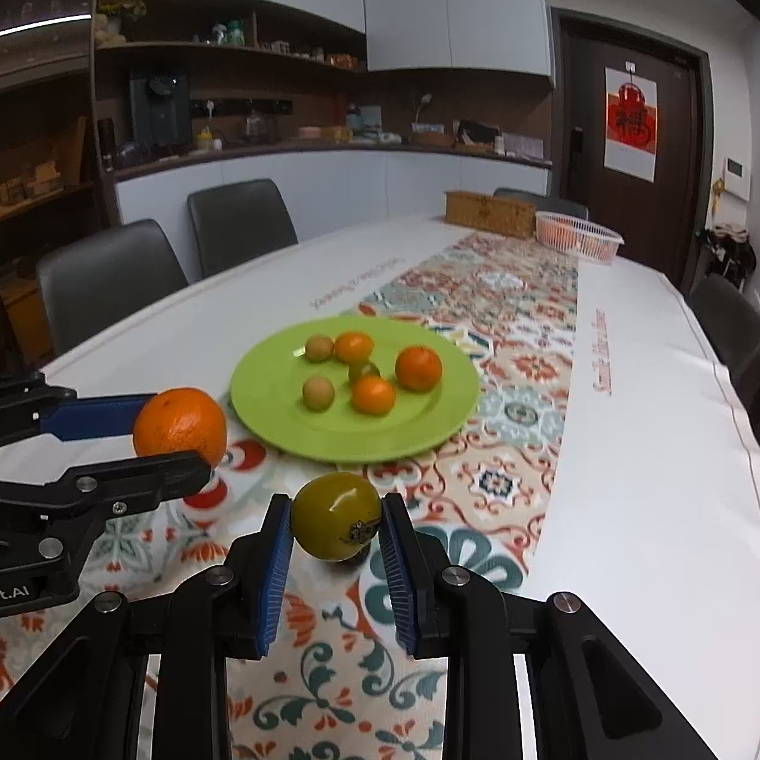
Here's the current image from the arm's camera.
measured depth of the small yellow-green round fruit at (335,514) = 10 cm
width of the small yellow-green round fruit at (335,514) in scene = 3 cm
